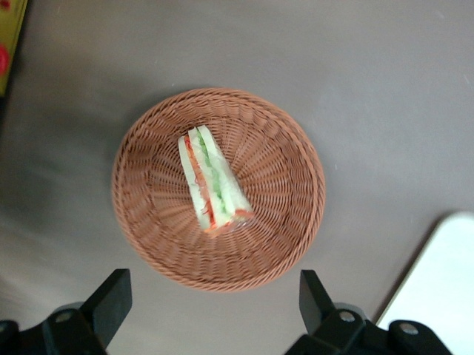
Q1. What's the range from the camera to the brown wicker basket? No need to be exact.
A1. ~42 centimetres

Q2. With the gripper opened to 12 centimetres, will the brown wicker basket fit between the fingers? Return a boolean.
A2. false

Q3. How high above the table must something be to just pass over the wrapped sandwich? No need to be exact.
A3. ~13 centimetres

